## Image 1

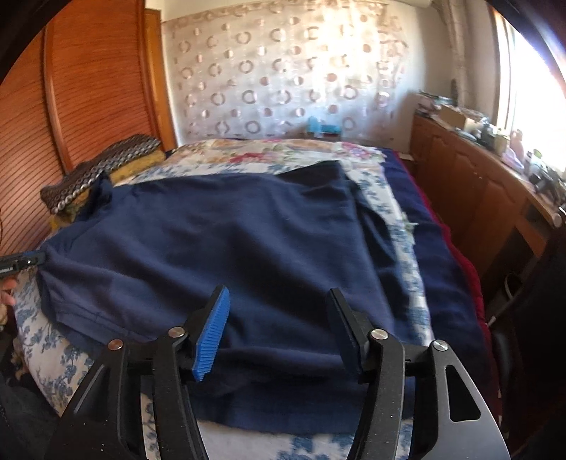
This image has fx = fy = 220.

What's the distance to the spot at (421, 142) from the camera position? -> about 149.0 centimeters
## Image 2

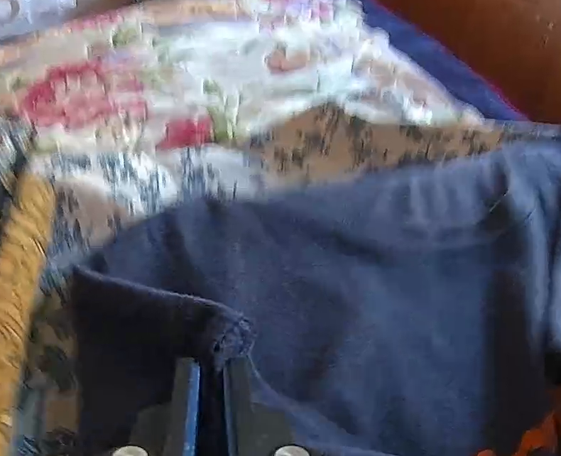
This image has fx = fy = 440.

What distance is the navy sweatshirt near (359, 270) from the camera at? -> about 17.1 centimeters
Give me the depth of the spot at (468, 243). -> about 18.4 centimeters
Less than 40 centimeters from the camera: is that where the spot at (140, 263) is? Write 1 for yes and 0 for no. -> 1
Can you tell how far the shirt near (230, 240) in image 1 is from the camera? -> about 21.4 centimeters
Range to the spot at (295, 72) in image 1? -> about 154.2 centimeters
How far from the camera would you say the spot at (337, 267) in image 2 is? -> about 17.1 centimeters
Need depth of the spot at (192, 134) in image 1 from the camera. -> about 207.1 centimeters
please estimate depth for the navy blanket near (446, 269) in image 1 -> about 48.4 centimeters
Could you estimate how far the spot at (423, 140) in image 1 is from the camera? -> about 143.7 centimeters
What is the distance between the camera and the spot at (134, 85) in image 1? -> about 85.2 centimeters
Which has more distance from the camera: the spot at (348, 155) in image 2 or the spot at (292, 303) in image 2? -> the spot at (348, 155) in image 2
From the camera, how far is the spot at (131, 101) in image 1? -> about 88.2 centimeters
